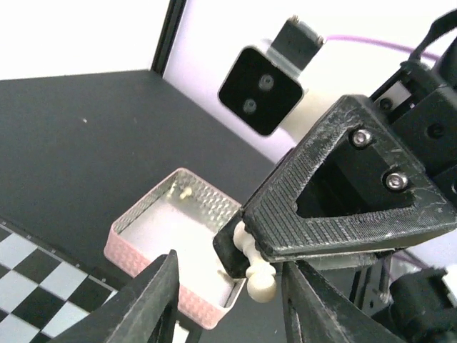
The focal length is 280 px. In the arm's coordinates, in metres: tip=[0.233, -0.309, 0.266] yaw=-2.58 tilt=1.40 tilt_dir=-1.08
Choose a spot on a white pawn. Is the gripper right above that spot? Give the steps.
White pawn: pixel (260, 273)
Where the gripper would land: (231, 269)
Gap right in the picture ≈ 0.001 m
Gap up in the picture ≈ -0.011 m
Picture right, in the arm's axes = (cos(yaw), sin(yaw)) = (cos(-2.58), sin(-2.58)) = (-0.846, -0.533)
Picture up, in the arm's axes = (-sin(yaw), cos(yaw)) = (0.533, -0.846)
Move = gap right × picture right + gap up × picture up = 0.001 × (-0.846, -0.533) + (-0.011) × (0.533, -0.846) = (-0.007, 0.009) m
Target = tip + move = (0.233, -0.309) + (-0.007, 0.009) = (0.226, -0.300) m
Distance to move = √((-0.007)² + 0.009²) = 0.011 m
Lined up (within 0.02 m)? 0.011 < 0.02, so yes
